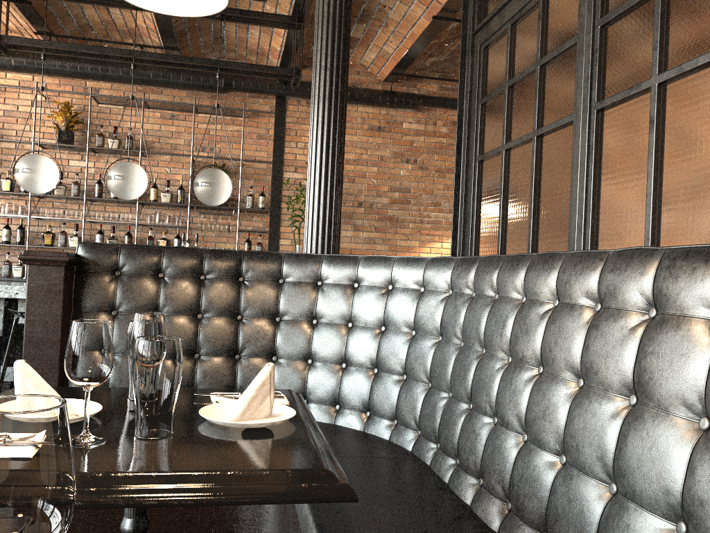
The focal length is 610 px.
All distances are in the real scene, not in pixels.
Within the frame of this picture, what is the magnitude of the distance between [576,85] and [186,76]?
17.6 ft

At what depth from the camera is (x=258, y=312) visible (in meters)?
2.74

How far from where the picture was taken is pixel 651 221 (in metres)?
1.88

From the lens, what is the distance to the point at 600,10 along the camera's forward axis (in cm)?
221

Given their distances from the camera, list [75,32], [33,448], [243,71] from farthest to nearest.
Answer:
[75,32] > [243,71] > [33,448]

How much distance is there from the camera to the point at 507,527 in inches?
58.6

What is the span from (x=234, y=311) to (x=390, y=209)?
4.97 m

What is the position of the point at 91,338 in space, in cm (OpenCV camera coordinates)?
(-52, 14, 121)

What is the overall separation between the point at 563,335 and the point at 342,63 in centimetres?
232

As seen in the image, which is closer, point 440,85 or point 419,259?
point 419,259

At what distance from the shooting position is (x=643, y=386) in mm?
1155

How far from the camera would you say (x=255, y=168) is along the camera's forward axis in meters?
7.61

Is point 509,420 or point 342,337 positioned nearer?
point 509,420

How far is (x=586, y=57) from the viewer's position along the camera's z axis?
7.41 feet

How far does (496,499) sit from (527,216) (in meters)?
1.45

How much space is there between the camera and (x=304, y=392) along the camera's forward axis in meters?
2.65

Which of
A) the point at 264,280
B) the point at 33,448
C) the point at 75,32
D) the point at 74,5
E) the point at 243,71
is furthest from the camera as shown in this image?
the point at 75,32

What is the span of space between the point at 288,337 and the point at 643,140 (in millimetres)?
1592

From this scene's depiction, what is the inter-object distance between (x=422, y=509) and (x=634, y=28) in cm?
167

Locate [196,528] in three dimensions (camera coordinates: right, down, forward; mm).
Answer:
(-570, 942, 2212)

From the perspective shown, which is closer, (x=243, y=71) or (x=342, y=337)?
(x=342, y=337)

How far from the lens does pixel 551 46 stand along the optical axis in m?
2.58

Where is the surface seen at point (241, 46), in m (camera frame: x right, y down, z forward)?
(-1.31, -2.54, 7.09)
